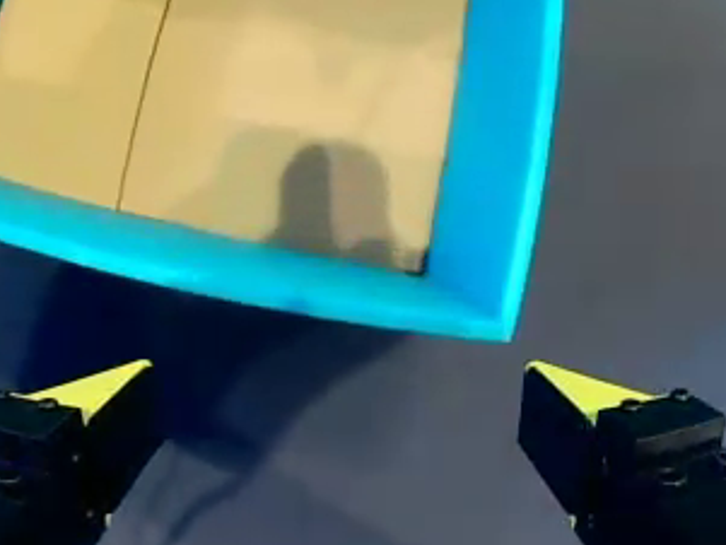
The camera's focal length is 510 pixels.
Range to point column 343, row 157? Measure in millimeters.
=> 331 mm
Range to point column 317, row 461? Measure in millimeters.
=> 365 mm
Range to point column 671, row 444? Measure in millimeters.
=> 72 mm
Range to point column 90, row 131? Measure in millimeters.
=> 305 mm
